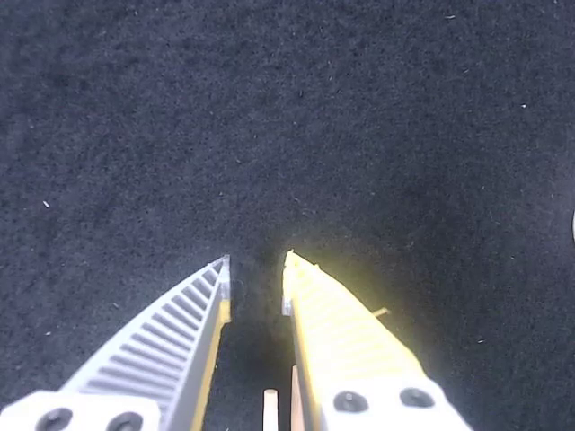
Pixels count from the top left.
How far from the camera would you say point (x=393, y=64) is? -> 15.8 cm.
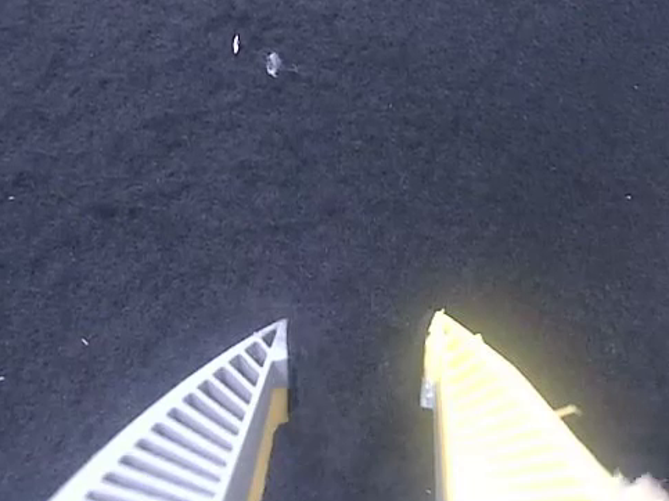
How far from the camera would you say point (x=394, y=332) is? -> 18.7 cm.
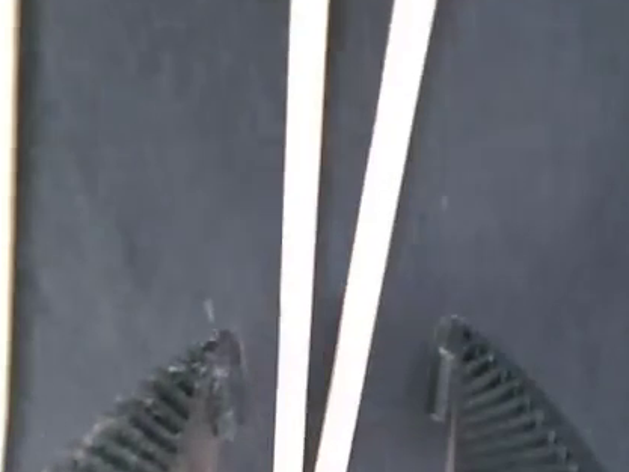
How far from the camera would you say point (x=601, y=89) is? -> 12.6 cm.
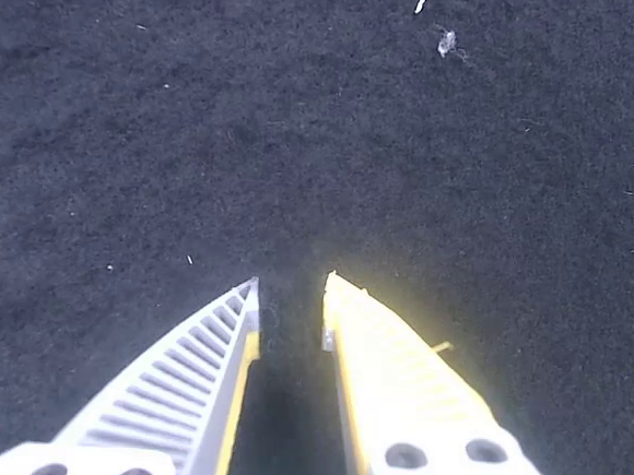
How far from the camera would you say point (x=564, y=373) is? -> 17.4 cm.
